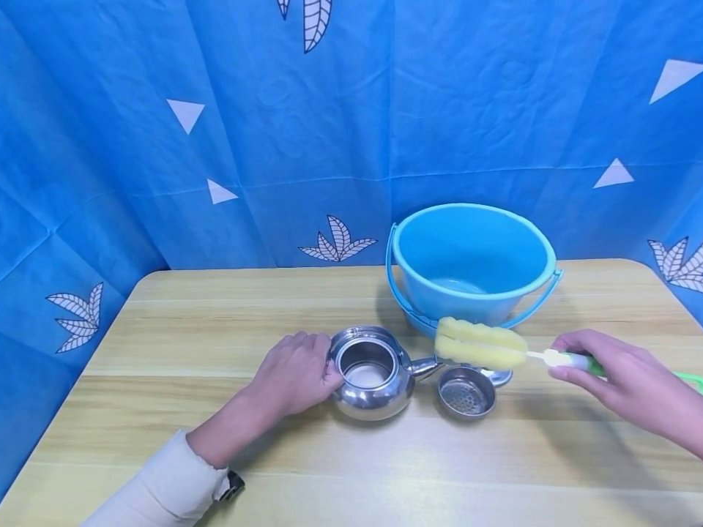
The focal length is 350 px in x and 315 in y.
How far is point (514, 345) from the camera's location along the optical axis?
40.4cm

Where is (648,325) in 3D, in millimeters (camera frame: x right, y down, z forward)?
(475, 111, 591)

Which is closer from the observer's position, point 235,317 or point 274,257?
point 235,317

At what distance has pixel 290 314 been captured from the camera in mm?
633

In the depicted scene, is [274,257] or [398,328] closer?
[398,328]

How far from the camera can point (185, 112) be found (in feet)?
1.550

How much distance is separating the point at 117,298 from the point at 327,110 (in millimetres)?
572

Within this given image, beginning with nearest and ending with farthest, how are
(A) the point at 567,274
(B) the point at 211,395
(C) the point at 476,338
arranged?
(C) the point at 476,338 < (B) the point at 211,395 < (A) the point at 567,274

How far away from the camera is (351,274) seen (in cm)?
70.5

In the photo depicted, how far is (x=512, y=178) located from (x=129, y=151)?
0.596 m

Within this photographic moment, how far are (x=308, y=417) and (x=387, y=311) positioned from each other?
23.6cm

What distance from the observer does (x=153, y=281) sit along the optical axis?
71.1cm

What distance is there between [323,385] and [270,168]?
0.366m

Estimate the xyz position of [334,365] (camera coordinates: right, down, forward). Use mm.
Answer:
(-22, 148, 449)

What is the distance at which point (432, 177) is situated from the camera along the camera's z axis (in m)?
0.560

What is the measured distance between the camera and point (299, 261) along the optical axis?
708mm

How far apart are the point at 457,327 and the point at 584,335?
0.413 feet

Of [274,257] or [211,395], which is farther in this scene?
[274,257]

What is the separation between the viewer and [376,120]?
483 millimetres

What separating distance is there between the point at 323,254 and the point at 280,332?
0.628ft

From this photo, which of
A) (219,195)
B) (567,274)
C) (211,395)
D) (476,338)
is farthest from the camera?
(567,274)

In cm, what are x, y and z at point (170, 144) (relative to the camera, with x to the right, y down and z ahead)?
(-27.5, -20.0, 50.6)

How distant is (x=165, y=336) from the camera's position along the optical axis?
1.970ft
